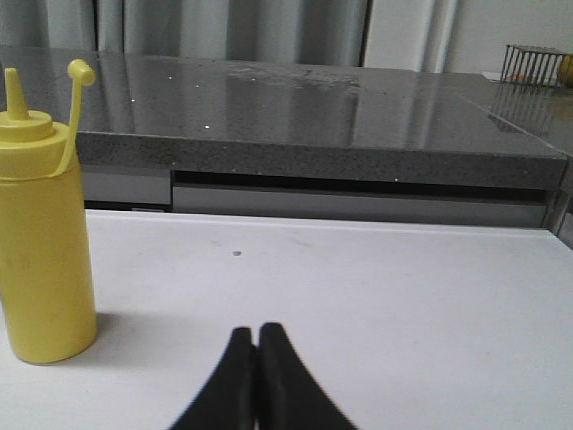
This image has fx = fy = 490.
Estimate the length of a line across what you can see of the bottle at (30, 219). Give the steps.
Physical size ≈ 17.6 cm
Endpoints: (30, 110), (32, 362)
Size in the image = √((32 - 30)² + (362 - 110)²) = 252 px
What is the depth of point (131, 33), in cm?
106.3
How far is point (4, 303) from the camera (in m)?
0.344
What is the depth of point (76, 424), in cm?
31.4
